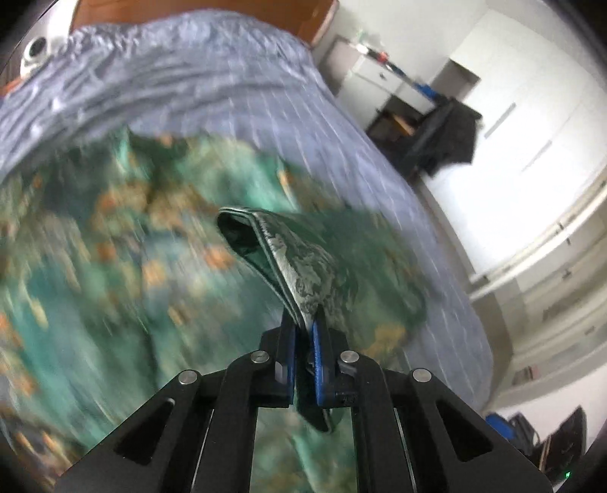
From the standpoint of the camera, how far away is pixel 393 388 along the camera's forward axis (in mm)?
66

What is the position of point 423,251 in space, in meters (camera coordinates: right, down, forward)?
(0.264, -0.001, 0.462)

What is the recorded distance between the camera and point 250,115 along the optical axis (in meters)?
0.474

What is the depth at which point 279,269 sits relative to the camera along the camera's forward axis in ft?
0.392

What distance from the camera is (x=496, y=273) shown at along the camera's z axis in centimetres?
156.9

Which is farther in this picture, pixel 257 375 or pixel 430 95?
pixel 430 95

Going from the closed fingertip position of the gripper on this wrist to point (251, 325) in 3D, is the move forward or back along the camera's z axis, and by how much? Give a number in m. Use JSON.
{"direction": "forward", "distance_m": 0.078}

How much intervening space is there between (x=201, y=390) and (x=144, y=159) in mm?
335

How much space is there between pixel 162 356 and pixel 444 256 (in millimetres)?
576

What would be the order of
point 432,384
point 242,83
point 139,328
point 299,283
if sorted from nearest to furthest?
point 432,384, point 299,283, point 139,328, point 242,83

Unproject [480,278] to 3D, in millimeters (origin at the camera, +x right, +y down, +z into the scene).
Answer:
(1594, 236, 1647)

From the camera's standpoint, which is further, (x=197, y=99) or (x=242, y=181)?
(x=197, y=99)

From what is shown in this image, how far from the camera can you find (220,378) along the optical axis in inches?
2.77

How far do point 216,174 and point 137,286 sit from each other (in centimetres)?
19.5

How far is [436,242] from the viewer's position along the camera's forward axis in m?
0.514

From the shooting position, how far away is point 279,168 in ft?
1.153

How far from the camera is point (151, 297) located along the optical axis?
0.192 meters

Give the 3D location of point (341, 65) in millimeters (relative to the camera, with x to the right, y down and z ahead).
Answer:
(288, -1340, 1277)

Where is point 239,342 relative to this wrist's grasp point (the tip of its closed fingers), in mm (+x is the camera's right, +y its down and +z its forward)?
(-55, 46, 64)

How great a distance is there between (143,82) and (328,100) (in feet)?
2.275

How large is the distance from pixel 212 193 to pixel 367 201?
308 millimetres

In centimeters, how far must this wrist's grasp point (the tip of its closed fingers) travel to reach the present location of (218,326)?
10.8

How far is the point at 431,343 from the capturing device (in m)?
0.343

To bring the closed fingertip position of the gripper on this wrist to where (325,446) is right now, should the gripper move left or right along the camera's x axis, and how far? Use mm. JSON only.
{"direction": "right", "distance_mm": 24}

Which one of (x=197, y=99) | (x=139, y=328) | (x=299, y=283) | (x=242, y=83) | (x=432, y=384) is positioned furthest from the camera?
(x=242, y=83)

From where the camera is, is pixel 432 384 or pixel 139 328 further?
pixel 139 328

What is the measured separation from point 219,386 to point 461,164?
2352 millimetres
